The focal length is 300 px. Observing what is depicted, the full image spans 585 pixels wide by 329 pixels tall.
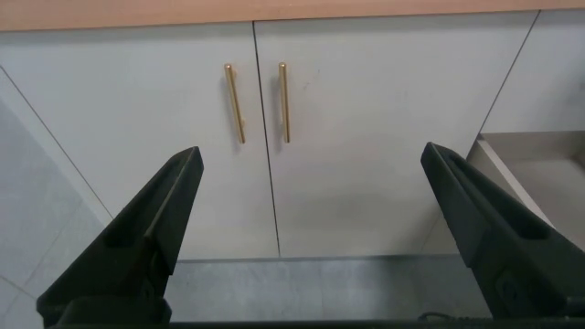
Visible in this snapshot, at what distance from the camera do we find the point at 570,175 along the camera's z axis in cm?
63.0

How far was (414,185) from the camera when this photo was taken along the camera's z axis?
2.089 feet

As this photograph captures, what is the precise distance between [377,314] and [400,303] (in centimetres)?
7.8

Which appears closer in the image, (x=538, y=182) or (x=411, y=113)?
(x=411, y=113)

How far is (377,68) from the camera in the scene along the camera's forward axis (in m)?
0.45

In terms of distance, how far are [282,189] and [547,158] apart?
0.56 m

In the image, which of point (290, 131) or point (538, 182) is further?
point (538, 182)

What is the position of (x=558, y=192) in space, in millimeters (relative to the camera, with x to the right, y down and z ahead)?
(622, 56, 665)

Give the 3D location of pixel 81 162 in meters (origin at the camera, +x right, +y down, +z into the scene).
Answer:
(-0.407, -0.012, 0.569)

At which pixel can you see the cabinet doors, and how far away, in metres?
[366,164], 0.589 metres

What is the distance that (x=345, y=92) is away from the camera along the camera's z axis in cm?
47.7

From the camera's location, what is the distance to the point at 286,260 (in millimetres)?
924

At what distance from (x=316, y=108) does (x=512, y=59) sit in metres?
0.31

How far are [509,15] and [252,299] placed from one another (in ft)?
2.79

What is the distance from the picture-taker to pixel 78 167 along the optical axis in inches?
22.74

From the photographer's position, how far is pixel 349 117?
1.678 ft

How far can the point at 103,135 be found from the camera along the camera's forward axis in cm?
52.6

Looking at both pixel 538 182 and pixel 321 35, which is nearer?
pixel 321 35
